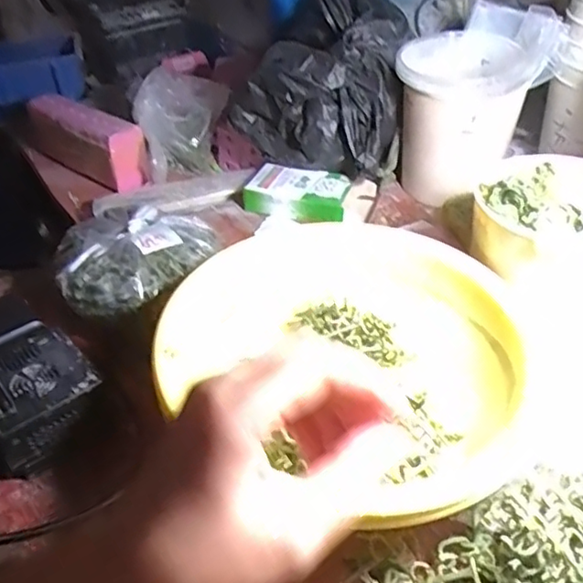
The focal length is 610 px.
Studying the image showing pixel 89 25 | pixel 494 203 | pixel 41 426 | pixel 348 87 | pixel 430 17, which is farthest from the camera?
pixel 89 25

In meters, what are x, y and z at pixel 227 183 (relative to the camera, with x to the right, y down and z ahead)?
(-0.070, -0.118, 0.669)

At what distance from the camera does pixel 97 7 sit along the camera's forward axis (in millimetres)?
780

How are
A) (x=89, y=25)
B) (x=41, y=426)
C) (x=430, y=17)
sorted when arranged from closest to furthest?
(x=41, y=426)
(x=430, y=17)
(x=89, y=25)

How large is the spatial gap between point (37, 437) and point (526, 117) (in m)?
0.599

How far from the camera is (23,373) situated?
0.399m

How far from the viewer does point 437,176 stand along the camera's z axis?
24.00 inches

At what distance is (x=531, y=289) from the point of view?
39.7cm

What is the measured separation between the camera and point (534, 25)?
0.550m

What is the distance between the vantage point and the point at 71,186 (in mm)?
734

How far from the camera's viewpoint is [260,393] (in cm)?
21.5

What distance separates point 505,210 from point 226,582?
0.315 metres

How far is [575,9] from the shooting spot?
550 mm

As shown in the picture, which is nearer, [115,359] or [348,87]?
[115,359]

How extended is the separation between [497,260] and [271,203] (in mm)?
259

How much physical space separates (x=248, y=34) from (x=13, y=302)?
55.8cm

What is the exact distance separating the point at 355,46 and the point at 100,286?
0.329 metres

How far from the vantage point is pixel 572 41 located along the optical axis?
0.537 m

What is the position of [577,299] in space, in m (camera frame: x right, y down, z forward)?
(0.180, 0.005, 0.392)

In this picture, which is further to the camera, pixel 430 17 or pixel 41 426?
pixel 430 17

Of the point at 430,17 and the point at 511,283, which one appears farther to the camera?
the point at 430,17

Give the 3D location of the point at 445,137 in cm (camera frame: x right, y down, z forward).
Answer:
(14.3, -14.3, 57.5)

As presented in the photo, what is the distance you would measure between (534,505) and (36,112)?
0.645 metres
